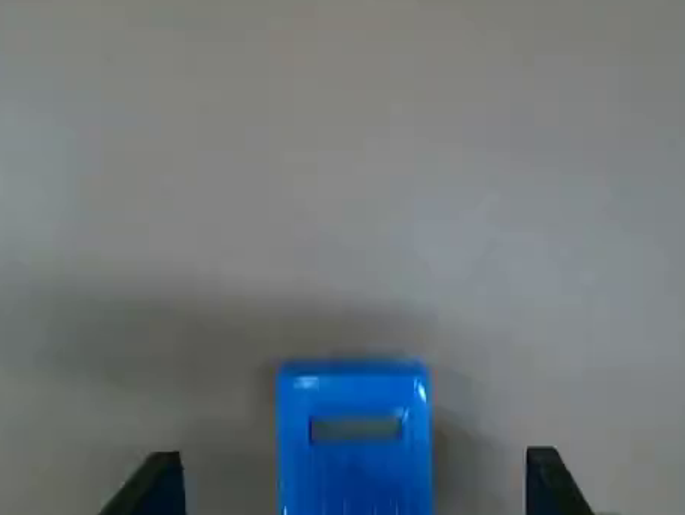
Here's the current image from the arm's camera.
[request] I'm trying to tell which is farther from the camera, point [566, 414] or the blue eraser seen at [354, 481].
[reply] Farther: point [566, 414]
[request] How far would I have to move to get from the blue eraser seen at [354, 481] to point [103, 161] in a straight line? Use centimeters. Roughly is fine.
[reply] Just about 16 cm.
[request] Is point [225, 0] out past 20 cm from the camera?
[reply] Yes
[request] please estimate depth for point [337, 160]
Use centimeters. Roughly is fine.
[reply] 23 cm, roughly.
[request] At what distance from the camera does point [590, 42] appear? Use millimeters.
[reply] Looks like 228 mm.
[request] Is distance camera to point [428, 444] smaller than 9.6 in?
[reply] Yes
